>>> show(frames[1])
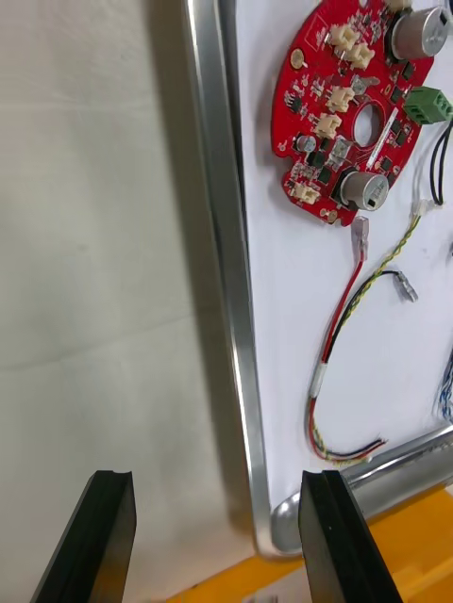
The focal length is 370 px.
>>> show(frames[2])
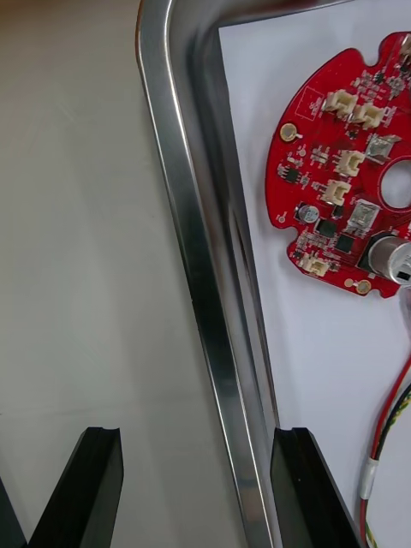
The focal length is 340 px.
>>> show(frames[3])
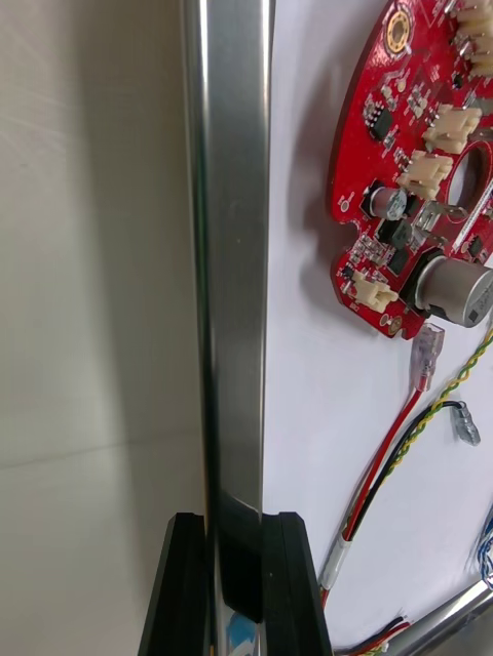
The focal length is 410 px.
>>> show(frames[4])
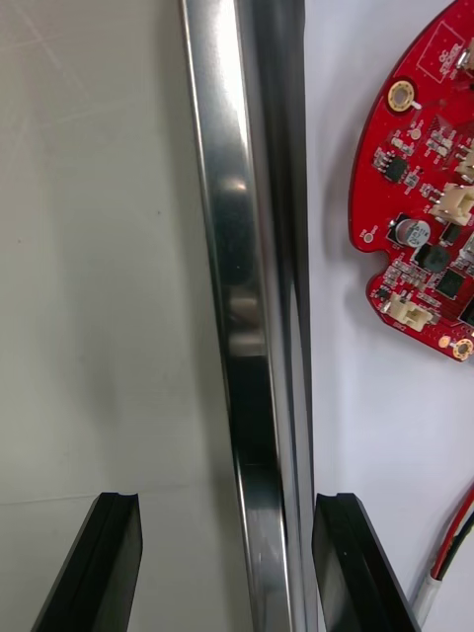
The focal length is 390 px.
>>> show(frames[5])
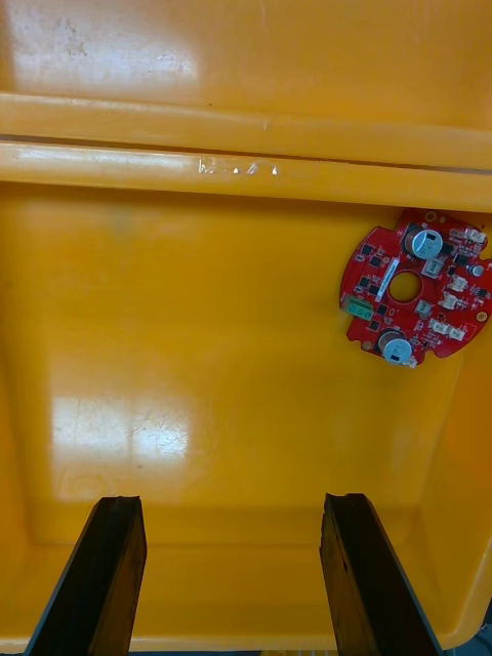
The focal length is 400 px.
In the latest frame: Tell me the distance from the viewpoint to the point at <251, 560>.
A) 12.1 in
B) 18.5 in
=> A) 12.1 in
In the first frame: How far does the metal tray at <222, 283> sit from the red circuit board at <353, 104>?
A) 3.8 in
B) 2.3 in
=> A) 3.8 in
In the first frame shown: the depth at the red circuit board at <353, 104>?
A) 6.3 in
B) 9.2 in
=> A) 6.3 in
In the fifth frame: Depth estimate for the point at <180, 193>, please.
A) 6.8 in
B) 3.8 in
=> A) 6.8 in
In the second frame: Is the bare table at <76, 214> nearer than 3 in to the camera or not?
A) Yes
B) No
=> B) No
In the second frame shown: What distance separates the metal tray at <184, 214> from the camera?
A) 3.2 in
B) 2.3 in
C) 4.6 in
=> C) 4.6 in
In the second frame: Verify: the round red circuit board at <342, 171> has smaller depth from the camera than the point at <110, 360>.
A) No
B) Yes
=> B) Yes
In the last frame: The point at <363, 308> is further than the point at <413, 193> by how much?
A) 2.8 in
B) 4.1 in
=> A) 2.8 in
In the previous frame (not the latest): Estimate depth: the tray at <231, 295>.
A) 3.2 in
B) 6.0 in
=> A) 3.2 in
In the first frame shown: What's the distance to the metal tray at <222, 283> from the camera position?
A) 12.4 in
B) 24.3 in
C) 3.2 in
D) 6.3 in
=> D) 6.3 in
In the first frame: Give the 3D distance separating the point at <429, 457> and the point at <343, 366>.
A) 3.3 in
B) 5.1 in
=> B) 5.1 in
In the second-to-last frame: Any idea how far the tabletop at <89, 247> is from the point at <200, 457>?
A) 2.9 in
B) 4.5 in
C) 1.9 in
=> A) 2.9 in
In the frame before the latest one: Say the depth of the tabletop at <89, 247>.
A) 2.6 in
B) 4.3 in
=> B) 4.3 in
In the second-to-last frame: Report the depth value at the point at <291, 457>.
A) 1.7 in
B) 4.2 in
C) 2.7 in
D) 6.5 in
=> B) 4.2 in
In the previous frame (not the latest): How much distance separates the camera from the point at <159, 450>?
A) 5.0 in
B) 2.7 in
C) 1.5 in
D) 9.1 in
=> A) 5.0 in
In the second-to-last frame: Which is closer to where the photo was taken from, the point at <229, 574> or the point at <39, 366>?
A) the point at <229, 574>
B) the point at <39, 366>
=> B) the point at <39, 366>
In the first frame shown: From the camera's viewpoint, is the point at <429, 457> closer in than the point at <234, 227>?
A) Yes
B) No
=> B) No
